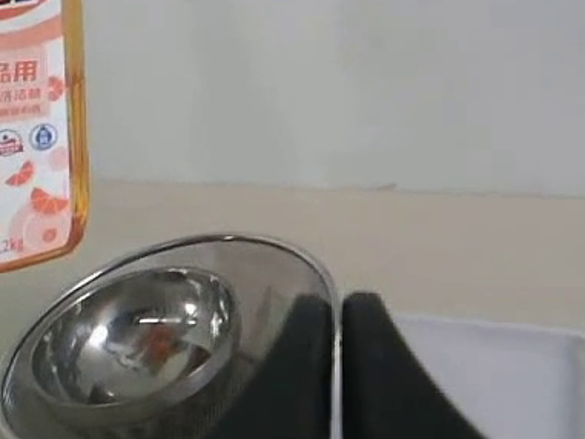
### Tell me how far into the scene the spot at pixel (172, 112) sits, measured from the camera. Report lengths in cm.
79.9 centimeters

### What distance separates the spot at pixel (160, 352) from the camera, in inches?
21.7 inches

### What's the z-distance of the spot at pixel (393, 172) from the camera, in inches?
29.2 inches

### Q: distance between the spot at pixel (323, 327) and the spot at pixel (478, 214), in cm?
62.5 centimeters

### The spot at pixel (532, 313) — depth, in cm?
57.2 centimeters

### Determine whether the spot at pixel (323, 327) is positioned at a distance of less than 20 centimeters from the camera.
Yep

